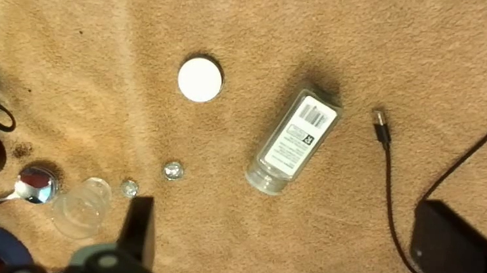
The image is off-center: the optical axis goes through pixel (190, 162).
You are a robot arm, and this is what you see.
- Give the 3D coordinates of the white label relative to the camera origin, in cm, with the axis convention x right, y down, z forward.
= (9.4, -2.6, 42.3)
